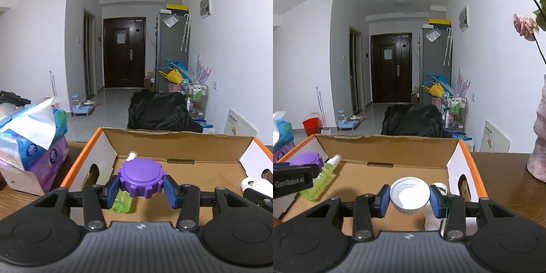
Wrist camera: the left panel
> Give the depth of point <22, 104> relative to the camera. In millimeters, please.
274 mm
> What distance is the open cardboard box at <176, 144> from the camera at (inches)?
11.8 in
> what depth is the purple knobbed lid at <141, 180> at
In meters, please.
0.144 m
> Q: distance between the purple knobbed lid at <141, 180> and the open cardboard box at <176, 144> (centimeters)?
17.4 cm
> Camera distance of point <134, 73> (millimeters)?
4207 mm
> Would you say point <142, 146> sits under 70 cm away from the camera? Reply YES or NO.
YES
